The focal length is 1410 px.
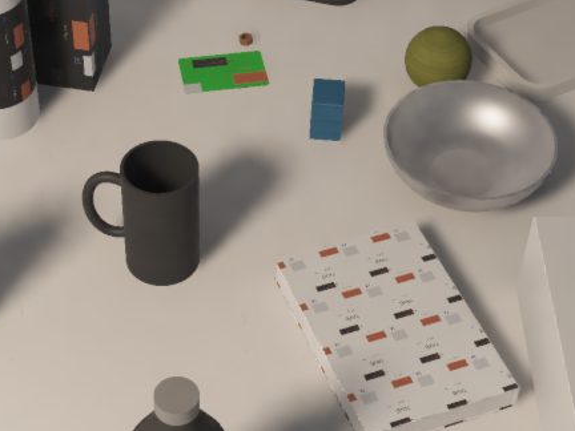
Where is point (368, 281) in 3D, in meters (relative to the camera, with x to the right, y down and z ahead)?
(0.069, 0.057, 1.210)

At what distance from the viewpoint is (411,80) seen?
1.41 metres

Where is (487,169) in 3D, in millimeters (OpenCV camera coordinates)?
(190, -44, 1341)

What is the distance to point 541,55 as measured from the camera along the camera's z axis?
146.2 centimetres

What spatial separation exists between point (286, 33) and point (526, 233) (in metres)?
0.35

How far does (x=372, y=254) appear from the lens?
1.23m

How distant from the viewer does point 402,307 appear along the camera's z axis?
1191 mm

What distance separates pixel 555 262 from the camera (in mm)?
1142

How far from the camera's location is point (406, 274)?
121.7cm

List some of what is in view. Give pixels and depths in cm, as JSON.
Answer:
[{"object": "tray", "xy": [562, 37], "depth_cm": 148.3}, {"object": "ball", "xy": [438, 56], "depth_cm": 137.1}]

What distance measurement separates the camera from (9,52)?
1.28 metres

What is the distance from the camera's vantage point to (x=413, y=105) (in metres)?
1.35
